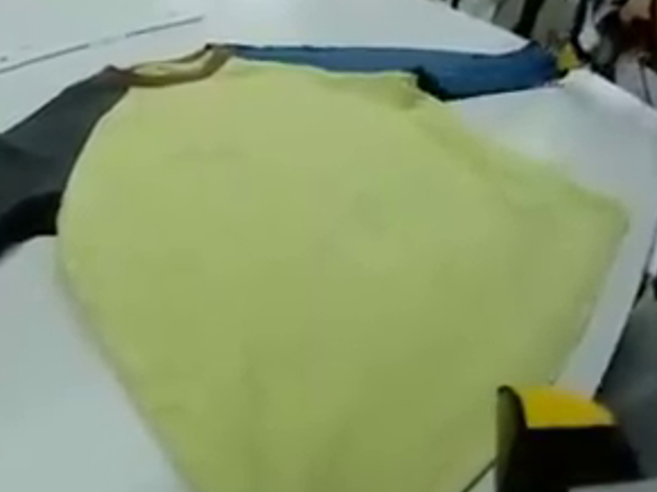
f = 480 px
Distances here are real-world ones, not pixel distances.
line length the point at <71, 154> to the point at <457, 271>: 27.6 cm
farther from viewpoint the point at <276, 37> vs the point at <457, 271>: The point at <276, 37>
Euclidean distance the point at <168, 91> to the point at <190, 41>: 14.5 cm
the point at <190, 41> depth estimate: 49.2 cm
